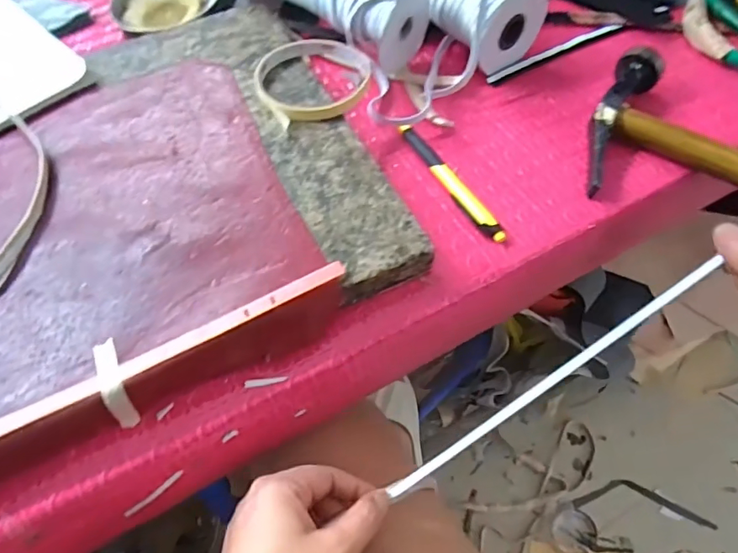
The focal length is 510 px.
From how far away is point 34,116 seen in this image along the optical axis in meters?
0.36

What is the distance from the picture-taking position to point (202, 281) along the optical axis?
301 mm

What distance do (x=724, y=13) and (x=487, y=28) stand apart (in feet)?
0.77

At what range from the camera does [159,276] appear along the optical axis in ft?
0.99

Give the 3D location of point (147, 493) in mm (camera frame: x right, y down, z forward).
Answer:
(-127, 125, 296)

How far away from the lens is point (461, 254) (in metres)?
0.34

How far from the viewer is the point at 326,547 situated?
0.27 metres

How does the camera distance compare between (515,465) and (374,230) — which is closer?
(374,230)

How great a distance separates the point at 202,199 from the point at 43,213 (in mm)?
102

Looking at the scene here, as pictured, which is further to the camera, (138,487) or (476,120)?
(476,120)

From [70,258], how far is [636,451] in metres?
1.03

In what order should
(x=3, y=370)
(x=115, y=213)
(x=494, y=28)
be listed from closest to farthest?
(x=3, y=370) < (x=115, y=213) < (x=494, y=28)

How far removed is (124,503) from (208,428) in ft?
0.23

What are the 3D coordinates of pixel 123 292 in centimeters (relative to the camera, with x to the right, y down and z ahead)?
(-14.4, 0.9, 30.0)

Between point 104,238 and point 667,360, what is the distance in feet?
3.26

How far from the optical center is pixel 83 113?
37.1cm

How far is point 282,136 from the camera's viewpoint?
36.0 cm

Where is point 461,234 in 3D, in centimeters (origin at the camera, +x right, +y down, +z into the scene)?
(6.2, -2.9, 34.6)

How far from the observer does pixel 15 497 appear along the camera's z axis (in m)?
0.27

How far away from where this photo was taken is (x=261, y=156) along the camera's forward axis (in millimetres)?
347

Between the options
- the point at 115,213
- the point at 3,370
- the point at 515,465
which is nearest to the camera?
the point at 3,370

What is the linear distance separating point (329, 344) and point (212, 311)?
2.76 inches

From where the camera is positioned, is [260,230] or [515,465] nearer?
[260,230]
